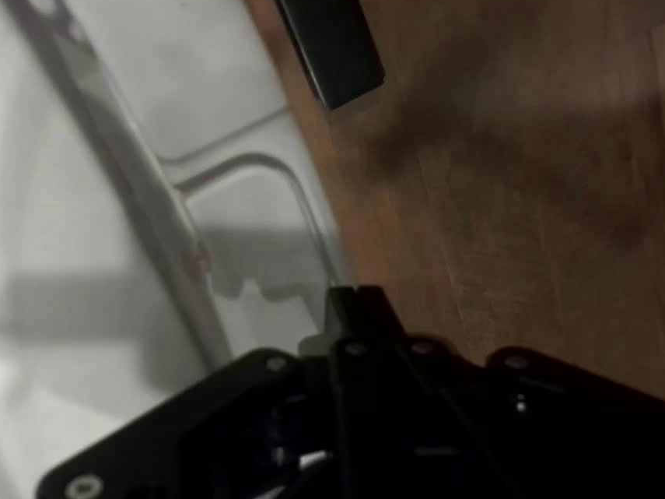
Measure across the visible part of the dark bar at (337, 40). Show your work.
Actual size ≈ 9.0 cm
Opposite edges: (298, 56), (370, 27)
Size in the image = √((370 − 298)² + (56 − 27)²) = 78 px
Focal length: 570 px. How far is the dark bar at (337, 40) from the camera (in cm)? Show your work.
Depth = focal length × actual size / size in the image = 570 × 9.0 / 78 = 65.8 cm
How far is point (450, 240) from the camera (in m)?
0.841
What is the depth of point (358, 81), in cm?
66.9
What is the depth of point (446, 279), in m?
0.860
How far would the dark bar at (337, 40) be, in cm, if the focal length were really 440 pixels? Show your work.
Depth = focal length × actual size / size in the image = 440 × 9.0 / 78 = 50.8 cm
